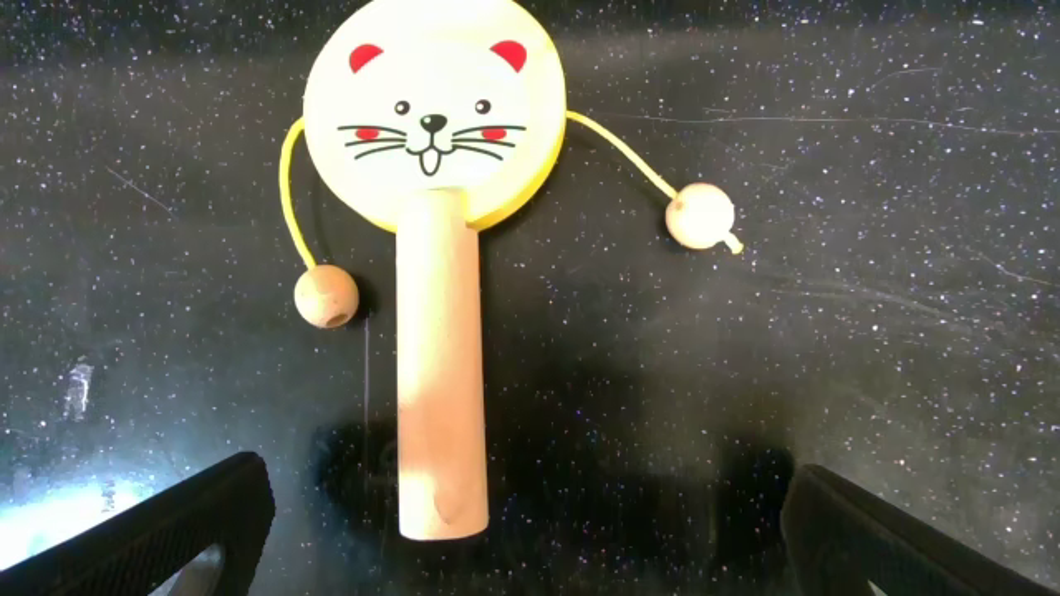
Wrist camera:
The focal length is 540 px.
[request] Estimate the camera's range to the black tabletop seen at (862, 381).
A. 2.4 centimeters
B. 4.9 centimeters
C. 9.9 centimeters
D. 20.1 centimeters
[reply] C
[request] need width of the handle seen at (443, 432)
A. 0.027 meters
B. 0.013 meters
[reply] B
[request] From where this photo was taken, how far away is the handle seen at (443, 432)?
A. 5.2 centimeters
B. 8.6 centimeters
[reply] B
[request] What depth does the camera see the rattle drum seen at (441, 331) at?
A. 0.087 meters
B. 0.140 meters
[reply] A
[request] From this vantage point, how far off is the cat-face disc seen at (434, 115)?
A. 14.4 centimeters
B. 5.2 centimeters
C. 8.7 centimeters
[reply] C
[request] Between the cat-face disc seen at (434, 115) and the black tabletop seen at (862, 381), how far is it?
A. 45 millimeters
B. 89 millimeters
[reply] B
